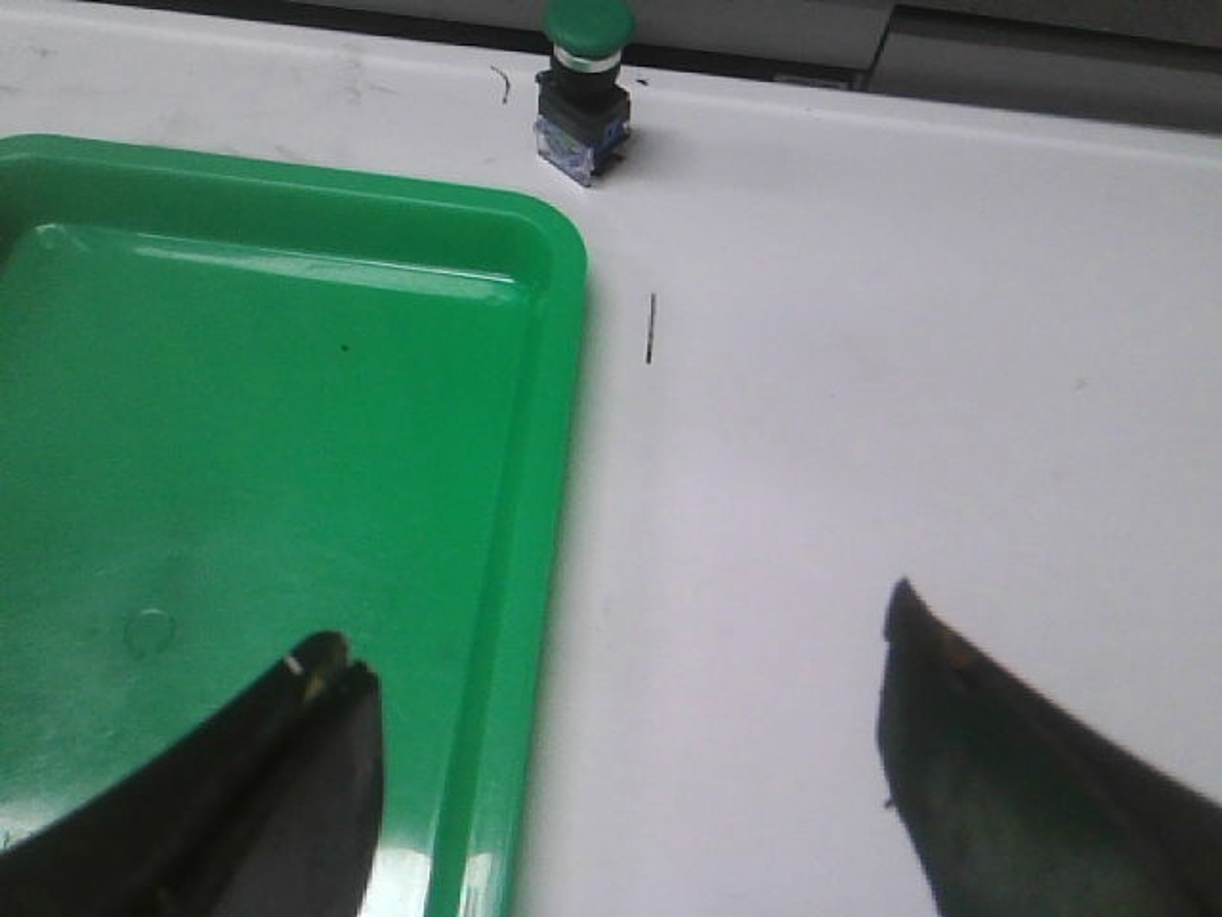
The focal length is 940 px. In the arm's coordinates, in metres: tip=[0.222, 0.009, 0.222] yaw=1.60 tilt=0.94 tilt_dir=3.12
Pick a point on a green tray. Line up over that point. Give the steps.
Green tray: pixel (287, 381)
Where the gripper would land: (592, 910)
Gap right in the picture ~ -0.120 m
Gap up in the picture ~ 0.186 m
Picture right, in the arm's axes = (cos(yaw), sin(yaw)) = (cos(1.60), sin(1.60)) = (-0.029, 1.000)
Picture up, in the arm's axes = (-sin(yaw), cos(yaw)) = (-1.000, -0.029)
Move = gap right * picture right + gap up * picture up = -0.120 * (-0.029, 1.000) + 0.186 * (-1.000, -0.029) = (-0.183, -0.125) m
Goal = tip + move = (0.222, 0.009) + (-0.183, -0.125) = (0.039, -0.116) m
Length of the move = sqrt((-0.183)**2 + (-0.125)**2) = 0.222 m
Already lined up (within 0.02 m)? 0.222 >= 0.02, so no
